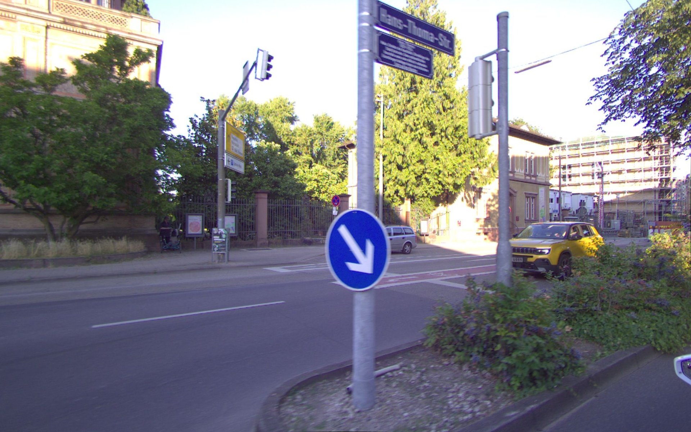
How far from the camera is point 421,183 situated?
1036 inches

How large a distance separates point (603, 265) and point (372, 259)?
18.4ft

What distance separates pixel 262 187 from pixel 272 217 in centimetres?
228

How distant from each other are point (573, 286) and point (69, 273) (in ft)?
40.7

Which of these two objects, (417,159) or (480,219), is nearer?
(417,159)

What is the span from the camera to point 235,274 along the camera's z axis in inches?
417

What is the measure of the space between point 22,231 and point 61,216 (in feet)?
11.2

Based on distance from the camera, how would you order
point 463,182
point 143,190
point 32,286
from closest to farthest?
point 32,286
point 143,190
point 463,182

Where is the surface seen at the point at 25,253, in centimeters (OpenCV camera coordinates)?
(-1063, 109, 1167)

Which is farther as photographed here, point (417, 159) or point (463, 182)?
point (463, 182)

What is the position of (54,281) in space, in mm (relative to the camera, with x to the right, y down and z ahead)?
(-8044, 1656, 9699)

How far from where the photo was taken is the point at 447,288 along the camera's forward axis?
25.8 feet

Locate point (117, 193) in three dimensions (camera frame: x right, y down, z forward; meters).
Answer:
(-8.90, -0.94, 13.65)

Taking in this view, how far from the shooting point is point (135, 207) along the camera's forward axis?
49.2ft

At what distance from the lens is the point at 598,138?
73429 millimetres

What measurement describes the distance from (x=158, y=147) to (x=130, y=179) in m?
1.95

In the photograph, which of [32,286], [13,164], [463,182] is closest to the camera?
[32,286]

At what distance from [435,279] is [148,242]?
45.2ft

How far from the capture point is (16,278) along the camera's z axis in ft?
31.3

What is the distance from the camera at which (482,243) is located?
2544 cm

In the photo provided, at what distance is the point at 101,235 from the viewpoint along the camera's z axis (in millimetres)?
15614

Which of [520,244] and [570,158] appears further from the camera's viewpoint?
[570,158]

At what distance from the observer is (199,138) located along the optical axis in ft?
72.0
